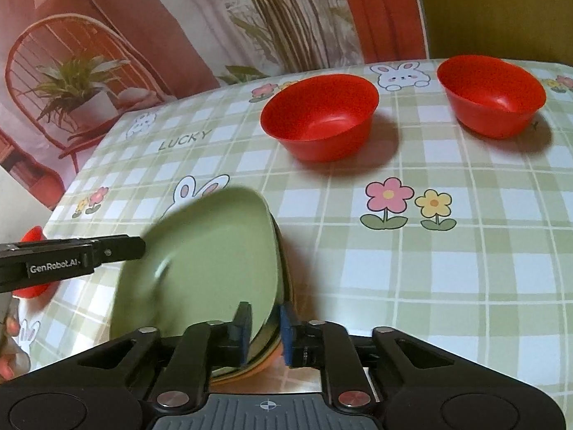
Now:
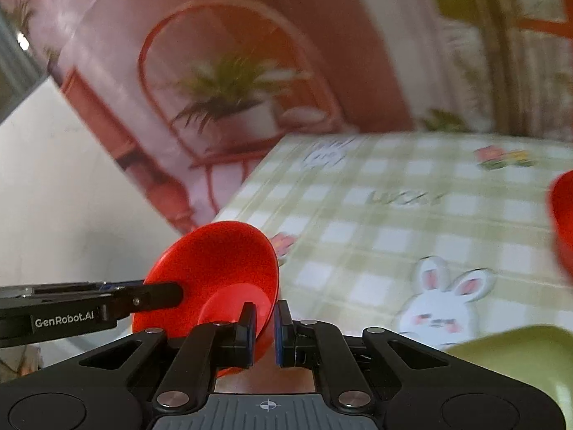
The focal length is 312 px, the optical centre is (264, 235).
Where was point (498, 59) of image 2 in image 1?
[270, 12]
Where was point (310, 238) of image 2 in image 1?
[117, 185]
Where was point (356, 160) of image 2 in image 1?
[161, 121]
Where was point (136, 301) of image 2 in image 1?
moved
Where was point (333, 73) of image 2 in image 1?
[145, 56]
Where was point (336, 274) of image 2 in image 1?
[128, 204]
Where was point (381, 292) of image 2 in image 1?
[152, 208]
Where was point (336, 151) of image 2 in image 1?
[150, 118]
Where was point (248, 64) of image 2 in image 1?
[83, 62]
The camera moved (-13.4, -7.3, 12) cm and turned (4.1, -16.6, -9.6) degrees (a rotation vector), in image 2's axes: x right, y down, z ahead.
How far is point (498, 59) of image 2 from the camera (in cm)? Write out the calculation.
Match in image 1: (270, 12)
Lens distortion: too large to triangulate
Depth ≈ 28.0 cm
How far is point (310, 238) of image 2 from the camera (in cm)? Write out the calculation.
Match in image 1: (117, 185)
Lens distortion: too large to triangulate
Depth ≈ 37.2 cm
